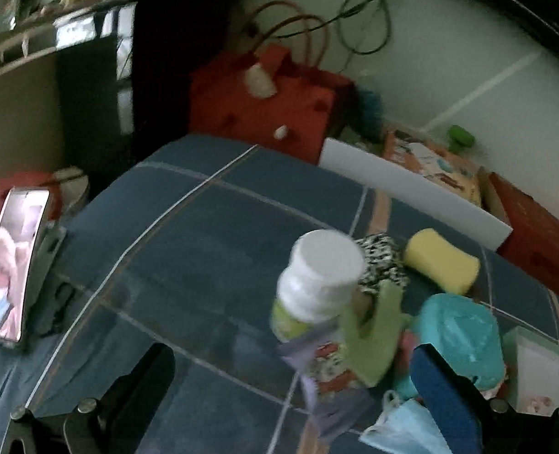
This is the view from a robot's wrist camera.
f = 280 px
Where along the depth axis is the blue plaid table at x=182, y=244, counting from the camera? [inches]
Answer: I'd estimate 11.3 inches.
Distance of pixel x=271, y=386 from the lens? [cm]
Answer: It's about 20.2 centimetres away.
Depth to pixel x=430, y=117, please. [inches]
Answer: Depth: 25.1 inches.
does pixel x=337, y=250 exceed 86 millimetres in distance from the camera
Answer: yes
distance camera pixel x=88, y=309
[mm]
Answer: Looks like 211 millimetres.
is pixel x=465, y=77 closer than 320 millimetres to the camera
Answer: no
